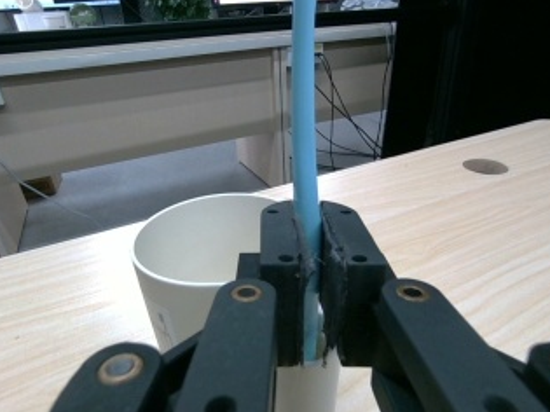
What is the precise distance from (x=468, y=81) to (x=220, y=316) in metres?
1.490

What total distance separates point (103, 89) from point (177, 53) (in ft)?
0.945

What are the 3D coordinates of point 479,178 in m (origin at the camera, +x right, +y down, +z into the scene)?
(0.226, -0.030, 0.416)

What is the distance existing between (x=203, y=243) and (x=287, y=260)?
0.117 meters

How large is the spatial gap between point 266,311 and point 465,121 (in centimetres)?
151.4

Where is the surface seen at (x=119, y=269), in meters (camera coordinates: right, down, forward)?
(-0.123, 0.050, 0.300)

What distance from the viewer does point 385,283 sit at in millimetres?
76

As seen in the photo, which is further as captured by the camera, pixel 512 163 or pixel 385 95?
pixel 385 95

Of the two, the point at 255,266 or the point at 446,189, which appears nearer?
the point at 255,266

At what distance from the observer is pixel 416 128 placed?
147.1cm

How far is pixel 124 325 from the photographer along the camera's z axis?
246 mm

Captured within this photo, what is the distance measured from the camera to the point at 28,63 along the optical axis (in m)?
1.169

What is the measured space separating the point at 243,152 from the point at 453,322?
216.5 cm

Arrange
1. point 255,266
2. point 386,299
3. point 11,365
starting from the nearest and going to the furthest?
point 386,299
point 255,266
point 11,365

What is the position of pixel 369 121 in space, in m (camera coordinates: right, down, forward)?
(0.492, -0.443, 1.978)

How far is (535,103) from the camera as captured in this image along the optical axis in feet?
3.724

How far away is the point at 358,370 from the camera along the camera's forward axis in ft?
0.675

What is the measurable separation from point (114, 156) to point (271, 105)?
680mm

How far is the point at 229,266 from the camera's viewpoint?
0.201 meters

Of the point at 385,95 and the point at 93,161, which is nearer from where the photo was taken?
the point at 93,161

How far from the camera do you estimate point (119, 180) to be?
2120 mm

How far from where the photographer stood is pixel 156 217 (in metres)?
0.173

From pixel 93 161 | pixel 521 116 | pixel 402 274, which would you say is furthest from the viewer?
pixel 93 161
